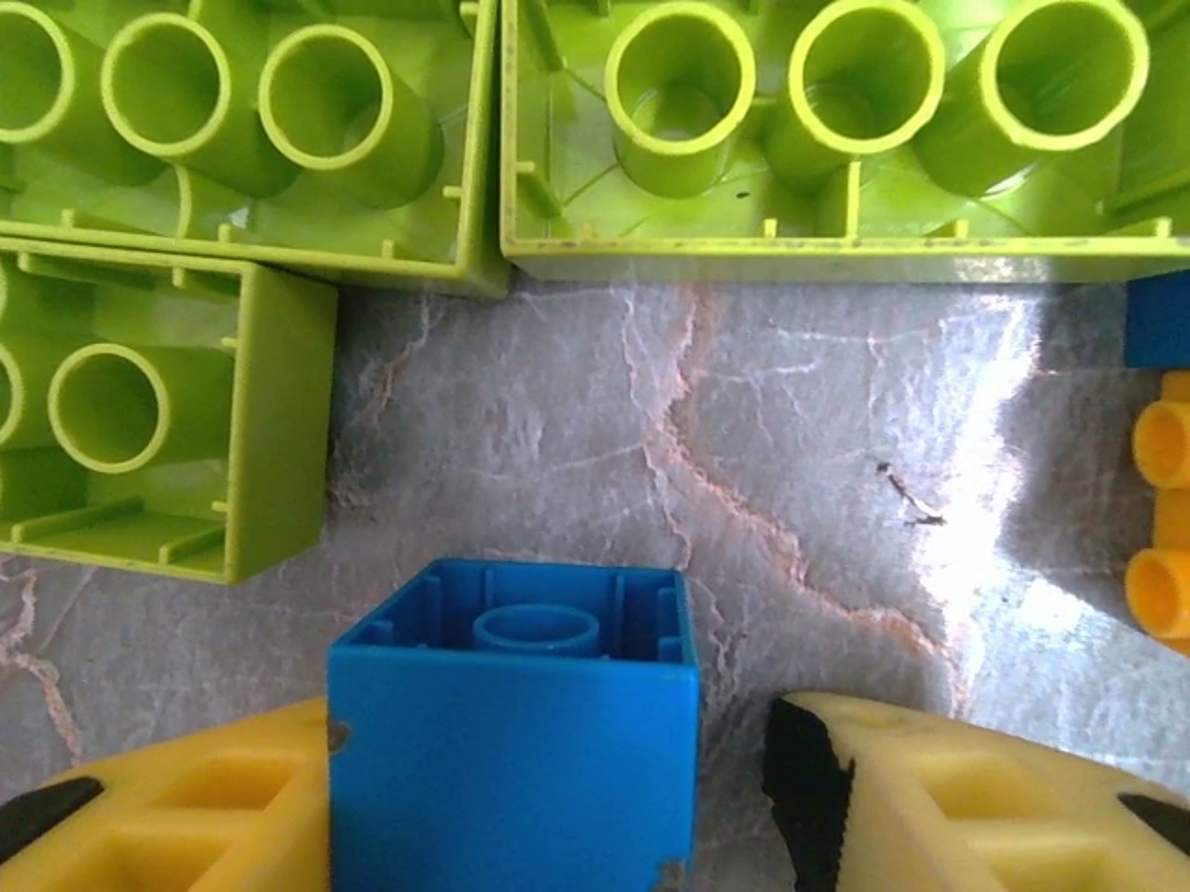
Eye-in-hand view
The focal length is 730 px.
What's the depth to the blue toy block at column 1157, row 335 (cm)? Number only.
7.8
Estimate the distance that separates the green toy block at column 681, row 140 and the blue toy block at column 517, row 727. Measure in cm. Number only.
6.4
